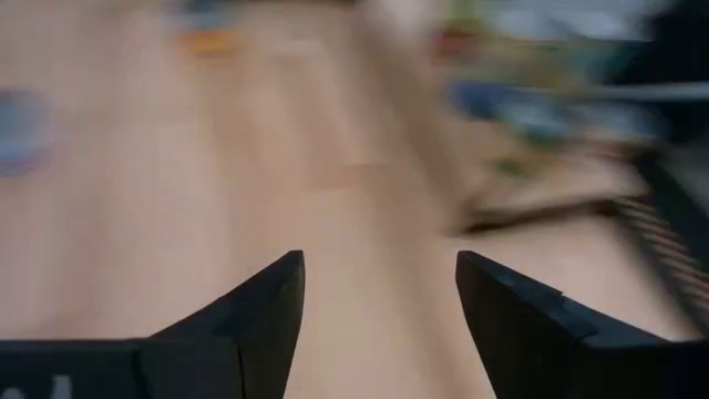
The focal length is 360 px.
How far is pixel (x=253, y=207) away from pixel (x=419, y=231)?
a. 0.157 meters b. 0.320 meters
a. 0.157 meters
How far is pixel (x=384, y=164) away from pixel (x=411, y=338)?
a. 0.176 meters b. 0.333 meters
a. 0.176 meters
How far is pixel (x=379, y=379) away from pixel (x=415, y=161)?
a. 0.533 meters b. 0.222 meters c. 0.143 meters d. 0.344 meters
b. 0.222 meters
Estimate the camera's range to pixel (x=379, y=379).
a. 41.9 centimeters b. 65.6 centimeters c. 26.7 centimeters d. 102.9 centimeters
c. 26.7 centimeters
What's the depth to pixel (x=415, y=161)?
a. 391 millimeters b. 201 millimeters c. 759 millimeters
a. 391 millimeters
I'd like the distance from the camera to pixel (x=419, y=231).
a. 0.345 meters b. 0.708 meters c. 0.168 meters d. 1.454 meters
a. 0.345 meters
